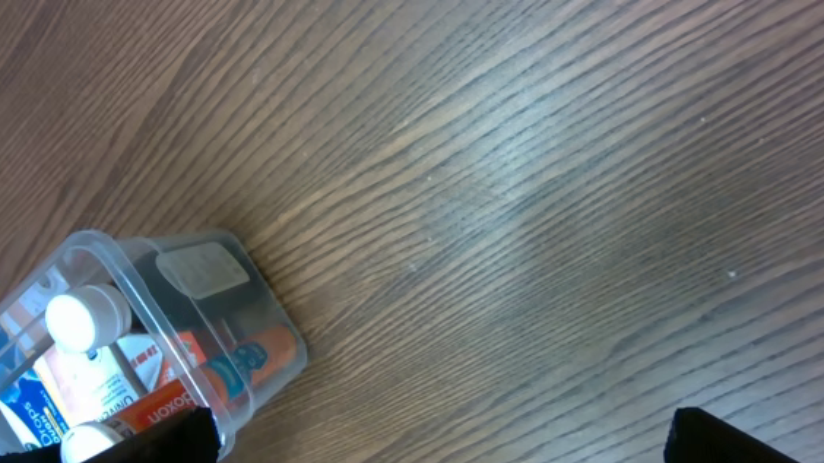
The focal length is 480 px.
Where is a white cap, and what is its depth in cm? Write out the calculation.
Pixel: (86, 314)
Edges: (79, 286), (97, 346)
Apparent size = sqrt((97 - 79)^2 + (346 - 286)^2) = 63 px
Real size: about 2.9 cm
Distance = focal length * real size / apparent size = 480 * 2.9 / 63 = 22.1 cm
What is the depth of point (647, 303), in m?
0.249
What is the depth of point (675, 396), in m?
0.255
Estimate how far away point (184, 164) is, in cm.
31.8
